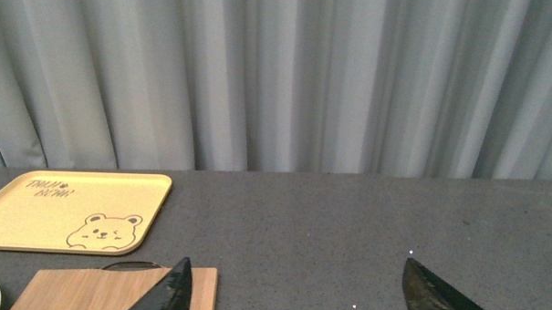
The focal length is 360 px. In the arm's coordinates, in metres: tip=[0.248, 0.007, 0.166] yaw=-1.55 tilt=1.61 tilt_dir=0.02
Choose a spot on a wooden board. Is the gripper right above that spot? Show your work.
Wooden board: pixel (66, 308)
Going straight down, the gripper lands: below the picture
Offset right in the picture: about -0.248 m
Offset up in the picture: about 0.236 m
Picture right, in the arm's axes = (cos(yaw), sin(yaw)) = (cos(-1.55), sin(-1.55)) = (0.021, -1.000)
Picture up, in the arm's axes = (-sin(yaw), cos(yaw)) = (1.000, 0.021)
Move = offset right * picture right + offset up * picture up = -0.248 * (0.021, -1.000) + 0.236 * (1.000, 0.021) = (0.231, 0.253) m
Target = tip + move = (0.248, 0.007) + (0.231, 0.253) = (0.479, 0.260) m
Length of the move = sqrt(0.231^2 + 0.253^2) = 0.343 m
Lined up (within 0.02 m)? 0.343 >= 0.02, so no
